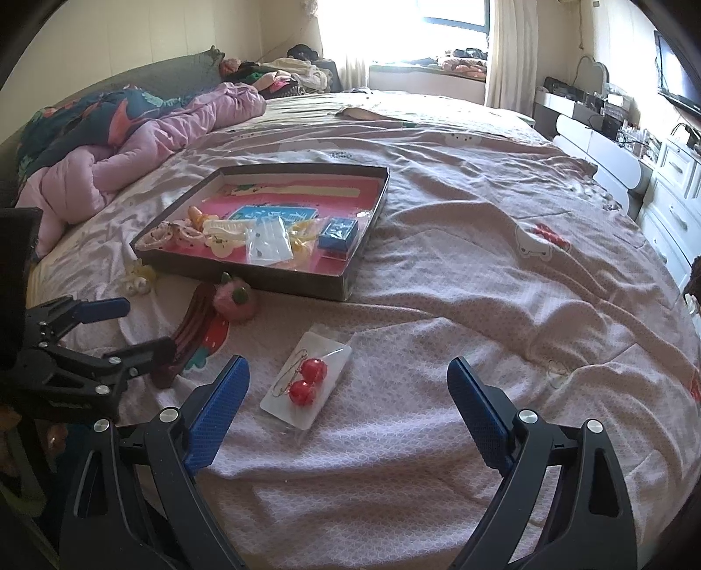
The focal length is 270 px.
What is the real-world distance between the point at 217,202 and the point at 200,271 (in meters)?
0.20

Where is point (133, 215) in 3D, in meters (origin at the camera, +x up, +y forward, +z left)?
(0.150, 0.412, 0.445)

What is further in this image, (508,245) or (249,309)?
(508,245)

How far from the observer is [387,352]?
19.0 centimetres

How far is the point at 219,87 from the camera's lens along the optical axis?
883mm

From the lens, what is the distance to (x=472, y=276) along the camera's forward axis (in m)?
0.24

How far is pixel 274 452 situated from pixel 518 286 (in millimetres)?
247

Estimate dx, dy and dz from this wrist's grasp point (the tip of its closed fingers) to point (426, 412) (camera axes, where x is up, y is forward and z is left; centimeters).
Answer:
(-4.3, 2.5, -4.9)

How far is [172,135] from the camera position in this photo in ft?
2.33

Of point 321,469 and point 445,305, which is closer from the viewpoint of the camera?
point 321,469

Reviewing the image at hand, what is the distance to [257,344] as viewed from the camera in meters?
0.20

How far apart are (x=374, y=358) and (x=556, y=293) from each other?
200 mm

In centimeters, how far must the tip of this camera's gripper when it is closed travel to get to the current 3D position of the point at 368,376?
5.7

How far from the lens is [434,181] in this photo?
0.36 metres

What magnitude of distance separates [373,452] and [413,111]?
42.72 inches

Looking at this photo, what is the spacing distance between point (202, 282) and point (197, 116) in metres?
1.00

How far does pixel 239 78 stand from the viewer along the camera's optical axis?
1.56 m

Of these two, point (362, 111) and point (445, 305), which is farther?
point (362, 111)

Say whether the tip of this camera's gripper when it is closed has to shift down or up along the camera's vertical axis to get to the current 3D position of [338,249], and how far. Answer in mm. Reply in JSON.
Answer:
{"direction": "up", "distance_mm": 73}

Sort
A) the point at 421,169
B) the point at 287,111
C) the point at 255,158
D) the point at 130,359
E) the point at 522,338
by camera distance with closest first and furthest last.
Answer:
1. the point at 130,359
2. the point at 522,338
3. the point at 421,169
4. the point at 255,158
5. the point at 287,111

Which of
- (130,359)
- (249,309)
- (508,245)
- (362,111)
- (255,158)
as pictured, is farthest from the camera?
(362,111)

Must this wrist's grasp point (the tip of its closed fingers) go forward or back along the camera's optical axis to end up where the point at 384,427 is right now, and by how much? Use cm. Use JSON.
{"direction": "forward", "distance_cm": 1.9}

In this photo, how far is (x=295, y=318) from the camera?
0.22 metres

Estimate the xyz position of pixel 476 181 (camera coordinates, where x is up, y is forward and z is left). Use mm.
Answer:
(171, 373, -205)

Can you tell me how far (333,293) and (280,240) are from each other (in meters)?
0.08

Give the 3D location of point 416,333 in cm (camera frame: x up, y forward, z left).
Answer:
(-3.5, 19.8, -5.2)

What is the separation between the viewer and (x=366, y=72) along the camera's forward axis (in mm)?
2037
